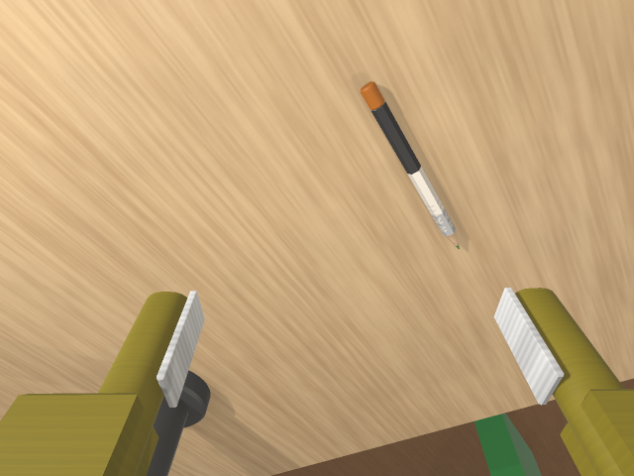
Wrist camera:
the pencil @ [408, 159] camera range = 8.9 in
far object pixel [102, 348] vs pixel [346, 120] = pixel [102, 348]
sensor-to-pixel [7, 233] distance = 11.2 in
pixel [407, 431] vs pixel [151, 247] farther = pixel [407, 431]
